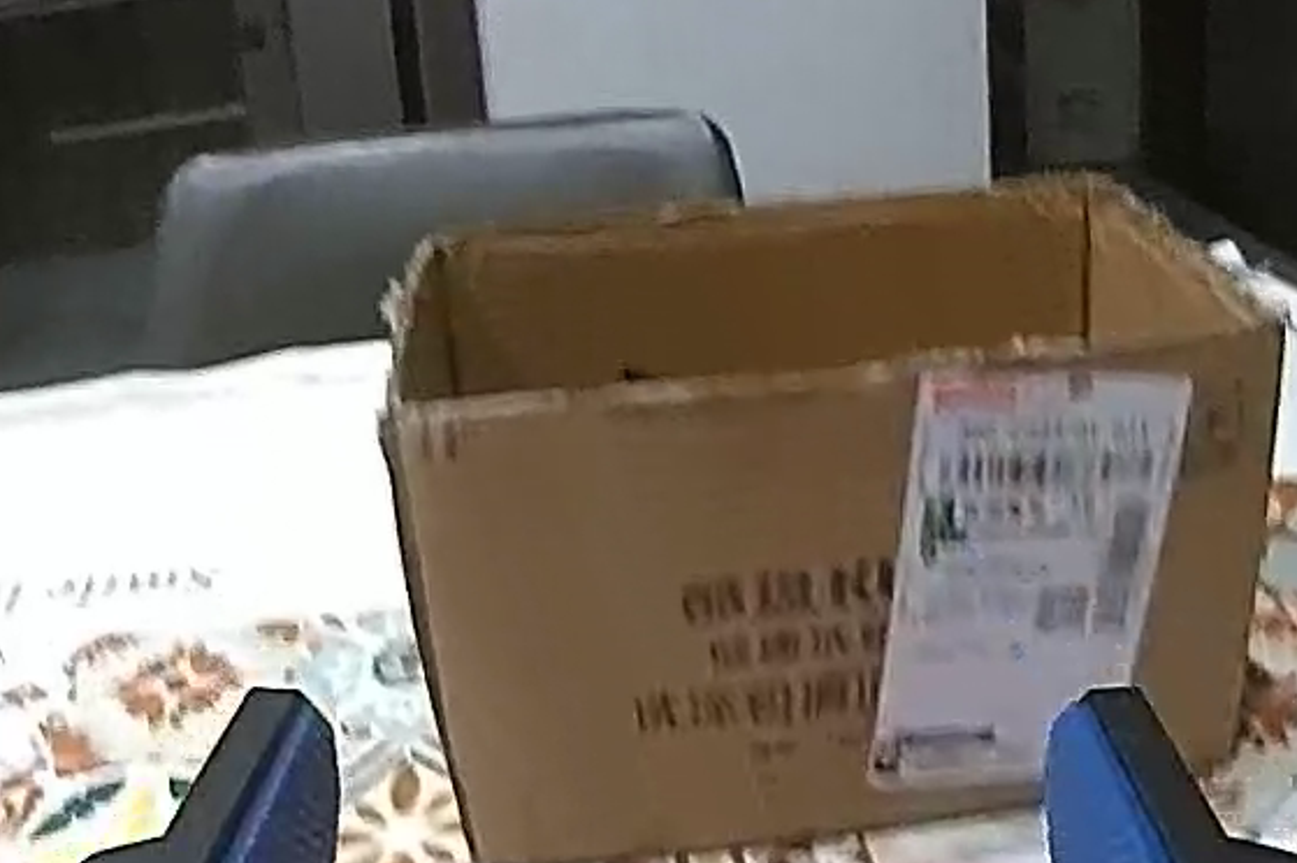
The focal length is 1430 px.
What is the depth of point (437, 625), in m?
0.352
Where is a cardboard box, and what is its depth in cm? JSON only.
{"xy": [650, 432], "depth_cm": 33.6}
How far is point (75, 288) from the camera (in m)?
3.210
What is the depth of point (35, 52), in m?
3.142
